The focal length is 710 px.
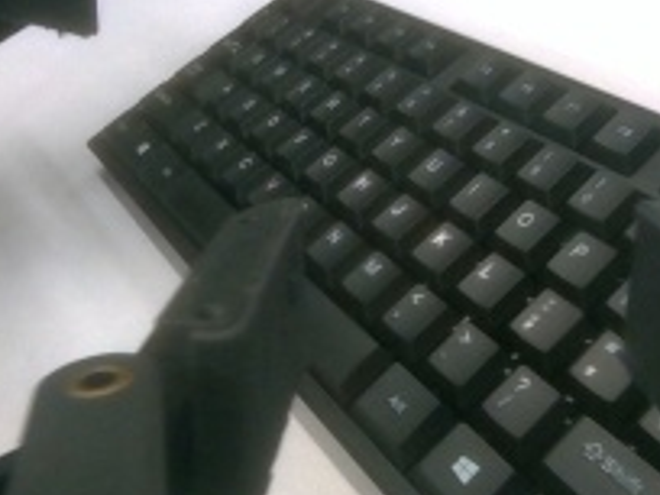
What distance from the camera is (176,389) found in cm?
7.1

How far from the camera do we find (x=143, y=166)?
0.277m

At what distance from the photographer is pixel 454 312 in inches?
7.07

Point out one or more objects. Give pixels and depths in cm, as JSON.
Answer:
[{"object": "keyboard", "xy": [480, 205], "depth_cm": 19.5}]

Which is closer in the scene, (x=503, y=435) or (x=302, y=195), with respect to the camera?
(x=503, y=435)

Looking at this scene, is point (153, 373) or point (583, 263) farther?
point (583, 263)

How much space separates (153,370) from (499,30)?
0.811 feet

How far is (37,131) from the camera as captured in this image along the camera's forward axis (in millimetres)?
361

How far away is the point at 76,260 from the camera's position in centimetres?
28.4

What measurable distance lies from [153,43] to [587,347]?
29.9 centimetres

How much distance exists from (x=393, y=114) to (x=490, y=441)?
4.75 inches

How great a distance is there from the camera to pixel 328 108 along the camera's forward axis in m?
0.252

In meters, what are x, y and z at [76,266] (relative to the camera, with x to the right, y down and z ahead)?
(-0.097, 0.007, 0.283)

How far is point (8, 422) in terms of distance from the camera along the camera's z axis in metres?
0.244

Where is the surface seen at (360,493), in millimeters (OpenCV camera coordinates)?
(8, 62, 181)

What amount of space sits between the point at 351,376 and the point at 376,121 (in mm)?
94

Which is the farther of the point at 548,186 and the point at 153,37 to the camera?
the point at 153,37

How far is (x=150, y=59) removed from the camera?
368mm
